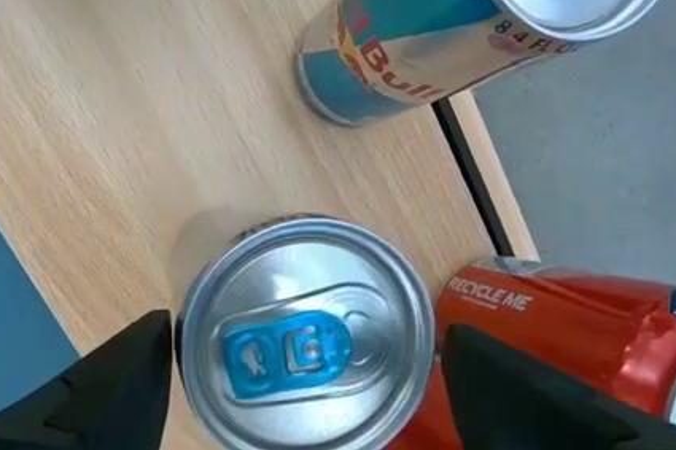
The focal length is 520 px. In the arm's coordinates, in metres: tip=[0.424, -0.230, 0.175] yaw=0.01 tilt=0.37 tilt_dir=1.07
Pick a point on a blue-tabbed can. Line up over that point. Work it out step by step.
Blue-tabbed can: at (304, 358)
Spot straight below the gripper: (316, 343)
Gap right in the picture ≈ -0.005 m
Gap up in the picture ≈ -0.001 m
Picture right, in the arm's axes = (cos(yaw), sin(yaw)) = (cos(0.01), sin(0.01)) = (1.000, 0.010)
Picture up, in the arm's axes = (-sin(yaw), cos(yaw)) = (-0.010, 1.000)
Move = gap right × picture right + gap up × picture up = -0.005 × (1.000, 0.010) + (-0.001) × (-0.010, 1.000) = (-0.005, -0.001) m
New position = tip + move = (0.424, -0.230) + (-0.005, -0.001) = (0.419, -0.231) m
Distance to move = √((-0.005)² + (-0.001)²) = 0.005 m
Lined up before the move (within 0.02 m)? 0.005 < 0.02, so yes
